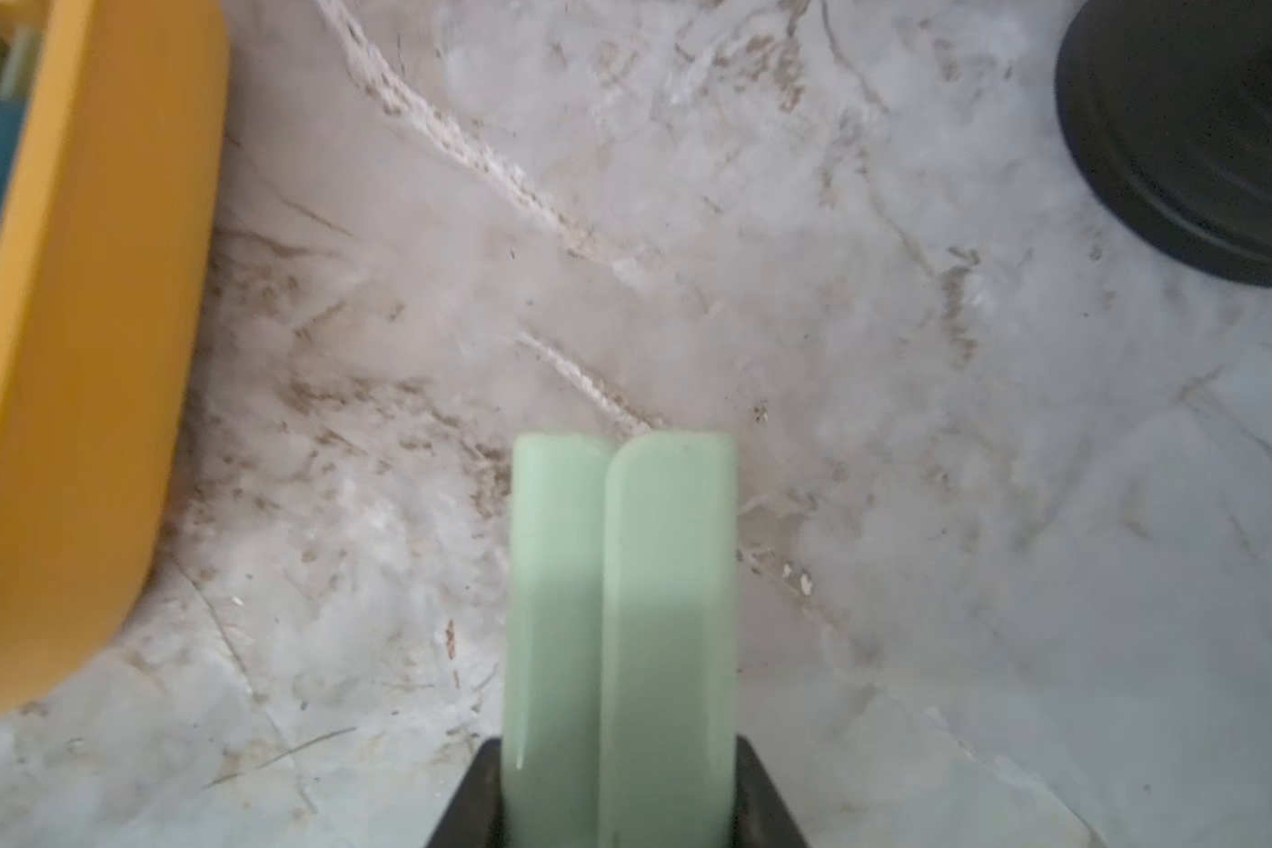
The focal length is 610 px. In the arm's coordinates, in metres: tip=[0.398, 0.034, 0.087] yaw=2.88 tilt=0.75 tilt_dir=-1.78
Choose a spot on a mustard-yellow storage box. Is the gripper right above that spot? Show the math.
Mustard-yellow storage box: pixel (26, 562)
Going straight down, the gripper lands at: (621, 773)
Gap right in the image: about -0.120 m
Gap up in the image: about 0.031 m
Image right, in the arm's axes = (cos(yaw), sin(yaw)) = (cos(2.88), sin(2.88)) = (-0.966, 0.259)
Image up, in the arm's axes = (-sin(yaw), cos(yaw)) = (-0.259, -0.966)
Move = gap right * image right + gap up * image up = -0.120 * (-0.966, 0.259) + 0.031 * (-0.259, -0.966) = (0.108, -0.061) m
Target = tip + move = (0.398, 0.034) + (0.108, -0.061) = (0.506, -0.027) m
Distance to move = sqrt(0.108^2 + (-0.061)^2) = 0.124 m
Lined up (within 0.02 m)? 0.124 >= 0.02, so no
